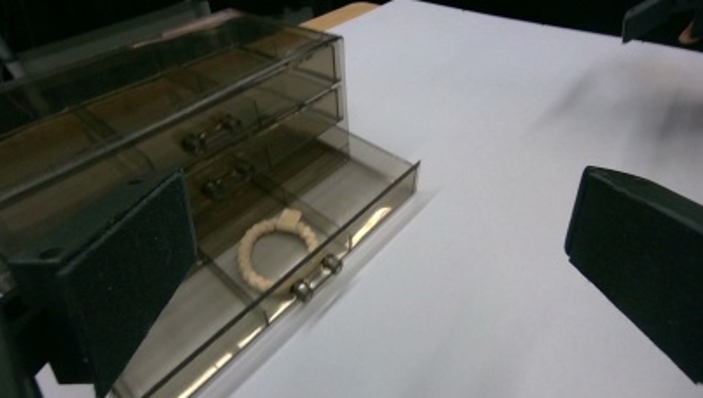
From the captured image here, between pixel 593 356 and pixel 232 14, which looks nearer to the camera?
pixel 593 356

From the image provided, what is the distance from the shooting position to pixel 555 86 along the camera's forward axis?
1.357 feet

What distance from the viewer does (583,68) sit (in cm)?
44.0

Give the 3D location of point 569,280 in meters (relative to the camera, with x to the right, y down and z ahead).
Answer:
(0.135, 0.050, 0.234)

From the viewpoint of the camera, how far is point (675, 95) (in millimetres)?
384

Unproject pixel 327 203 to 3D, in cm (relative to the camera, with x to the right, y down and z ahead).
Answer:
(-1.9, 0.3, 29.5)

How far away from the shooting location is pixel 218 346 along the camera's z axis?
19.3 cm

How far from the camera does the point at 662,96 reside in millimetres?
384

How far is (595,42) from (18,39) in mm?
2313

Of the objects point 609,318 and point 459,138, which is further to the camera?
point 459,138

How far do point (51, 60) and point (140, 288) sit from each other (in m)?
1.733

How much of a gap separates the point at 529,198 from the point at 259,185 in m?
0.206

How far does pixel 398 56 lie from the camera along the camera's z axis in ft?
1.620

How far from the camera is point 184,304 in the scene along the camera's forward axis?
23.3cm

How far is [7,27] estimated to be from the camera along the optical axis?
1.706 m

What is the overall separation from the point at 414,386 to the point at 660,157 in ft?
0.945

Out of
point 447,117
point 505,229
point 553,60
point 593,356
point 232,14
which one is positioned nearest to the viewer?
point 593,356
